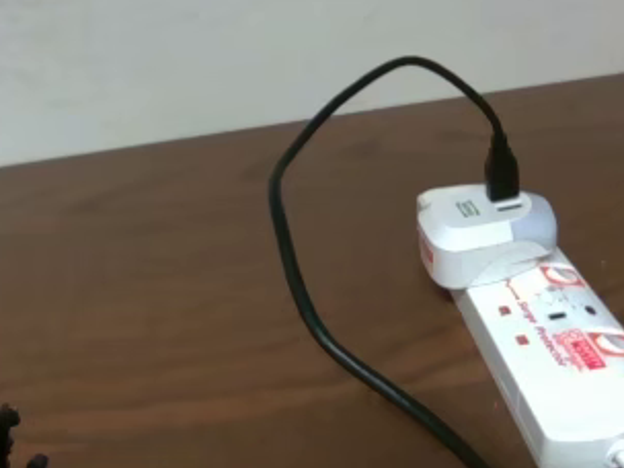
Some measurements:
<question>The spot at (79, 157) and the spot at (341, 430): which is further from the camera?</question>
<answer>The spot at (79, 157).</answer>
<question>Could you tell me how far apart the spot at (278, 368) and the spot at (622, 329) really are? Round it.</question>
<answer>17 cm.</answer>
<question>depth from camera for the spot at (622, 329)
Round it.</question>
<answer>31 cm.</answer>
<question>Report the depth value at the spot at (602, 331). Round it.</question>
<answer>30 cm.</answer>
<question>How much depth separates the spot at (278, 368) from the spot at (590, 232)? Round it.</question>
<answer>7 cm.</answer>
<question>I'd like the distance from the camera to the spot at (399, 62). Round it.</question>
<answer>59 cm.</answer>
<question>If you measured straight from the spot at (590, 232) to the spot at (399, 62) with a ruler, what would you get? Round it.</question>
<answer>25 cm.</answer>
